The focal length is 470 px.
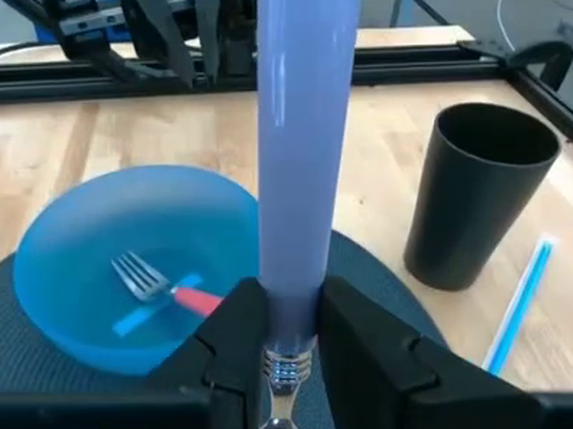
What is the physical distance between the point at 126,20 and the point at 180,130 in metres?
0.219

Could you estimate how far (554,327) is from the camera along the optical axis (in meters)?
0.365

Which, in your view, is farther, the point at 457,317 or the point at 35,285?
the point at 457,317

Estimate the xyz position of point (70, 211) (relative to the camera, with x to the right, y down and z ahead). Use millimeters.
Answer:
(-157, -2, 326)

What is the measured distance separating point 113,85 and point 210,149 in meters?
0.171

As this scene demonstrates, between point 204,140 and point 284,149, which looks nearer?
point 284,149

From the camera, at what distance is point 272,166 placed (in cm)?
8.5

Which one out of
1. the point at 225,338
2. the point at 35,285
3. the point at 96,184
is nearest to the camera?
the point at 225,338

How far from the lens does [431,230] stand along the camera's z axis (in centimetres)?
35.3

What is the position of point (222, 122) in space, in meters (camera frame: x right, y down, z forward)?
(-0.076, -0.109, 0.546)

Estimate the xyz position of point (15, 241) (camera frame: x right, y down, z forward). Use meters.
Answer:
(-0.238, 0.024, 0.388)

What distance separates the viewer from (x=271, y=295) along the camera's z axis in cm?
9.7

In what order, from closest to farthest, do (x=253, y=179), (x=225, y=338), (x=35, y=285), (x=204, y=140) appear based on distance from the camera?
(x=225, y=338), (x=35, y=285), (x=253, y=179), (x=204, y=140)

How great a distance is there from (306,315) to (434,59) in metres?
0.644

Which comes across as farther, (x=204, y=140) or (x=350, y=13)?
(x=204, y=140)

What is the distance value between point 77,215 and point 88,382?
11.7 cm

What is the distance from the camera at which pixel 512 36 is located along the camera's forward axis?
2.839m

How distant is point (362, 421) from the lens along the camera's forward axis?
0.074 m

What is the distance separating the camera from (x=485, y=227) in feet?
1.085

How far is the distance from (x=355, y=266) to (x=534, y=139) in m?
0.156

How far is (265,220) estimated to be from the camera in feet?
0.297

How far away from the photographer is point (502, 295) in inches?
15.08

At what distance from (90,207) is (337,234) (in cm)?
20.7
